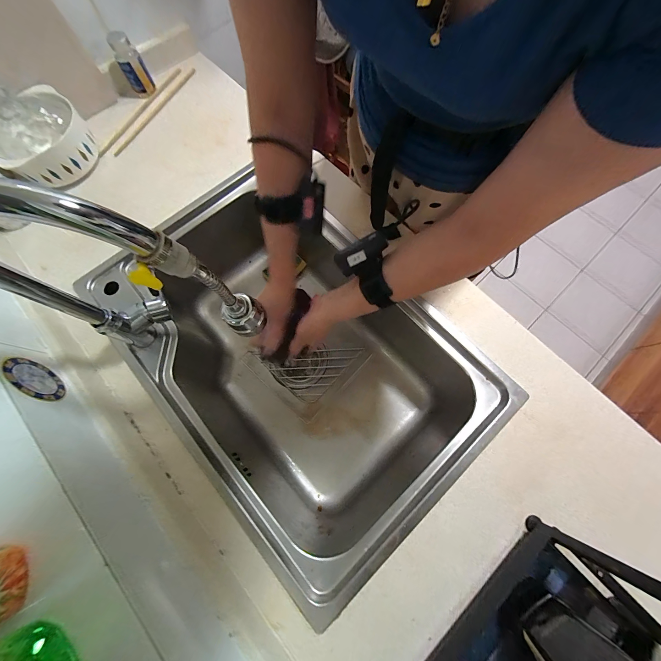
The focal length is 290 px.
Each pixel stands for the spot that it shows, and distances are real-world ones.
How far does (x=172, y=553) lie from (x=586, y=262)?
72.73 inches

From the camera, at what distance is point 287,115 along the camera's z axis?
1.117ft

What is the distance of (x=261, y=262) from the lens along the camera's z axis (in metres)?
0.750

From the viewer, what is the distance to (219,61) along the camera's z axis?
2.348 ft

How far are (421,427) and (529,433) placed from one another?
0.200 m

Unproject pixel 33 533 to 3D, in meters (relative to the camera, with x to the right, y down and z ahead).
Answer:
(-0.308, 0.211, 0.297)

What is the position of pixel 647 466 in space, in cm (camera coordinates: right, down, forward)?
(47.3, 20.3, 42.7)

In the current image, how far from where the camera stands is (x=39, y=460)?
0.344 meters

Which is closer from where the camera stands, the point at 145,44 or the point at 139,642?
the point at 139,642

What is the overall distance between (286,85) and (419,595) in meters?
0.656

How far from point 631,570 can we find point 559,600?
0.099 m

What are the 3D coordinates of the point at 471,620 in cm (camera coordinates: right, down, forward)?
(18.6, 38.0, 37.6)

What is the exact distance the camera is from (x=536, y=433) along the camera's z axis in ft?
1.461

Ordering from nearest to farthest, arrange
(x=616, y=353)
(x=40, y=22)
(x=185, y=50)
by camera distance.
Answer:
(x=40, y=22)
(x=185, y=50)
(x=616, y=353)

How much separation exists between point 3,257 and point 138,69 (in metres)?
0.471

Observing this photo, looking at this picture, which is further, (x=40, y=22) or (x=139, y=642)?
(x=40, y=22)

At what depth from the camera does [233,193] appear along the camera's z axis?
592 mm

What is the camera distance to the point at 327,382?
67.0 centimetres

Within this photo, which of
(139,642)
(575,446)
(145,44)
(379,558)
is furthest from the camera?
(145,44)

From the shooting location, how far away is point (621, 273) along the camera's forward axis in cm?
133.7

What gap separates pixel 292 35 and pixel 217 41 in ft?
2.023

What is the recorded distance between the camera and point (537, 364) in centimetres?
47.3

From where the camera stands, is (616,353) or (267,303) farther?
(616,353)
